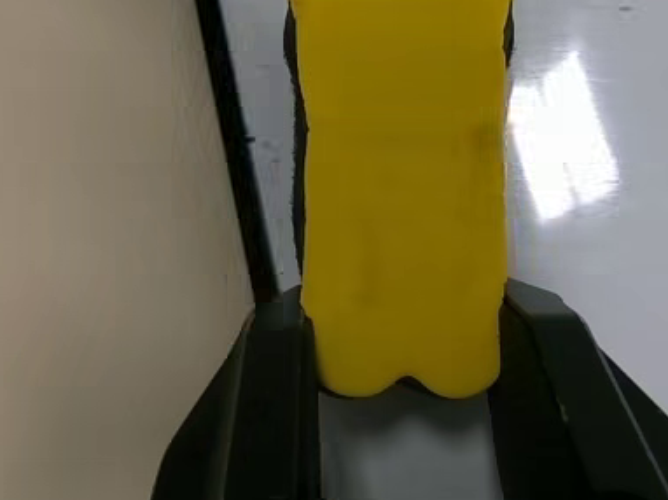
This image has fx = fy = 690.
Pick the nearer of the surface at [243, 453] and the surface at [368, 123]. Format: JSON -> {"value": "surface at [243, 453]"}
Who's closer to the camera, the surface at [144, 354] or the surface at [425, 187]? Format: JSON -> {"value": "surface at [425, 187]"}
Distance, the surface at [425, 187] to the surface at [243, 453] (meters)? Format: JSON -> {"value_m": 0.040}
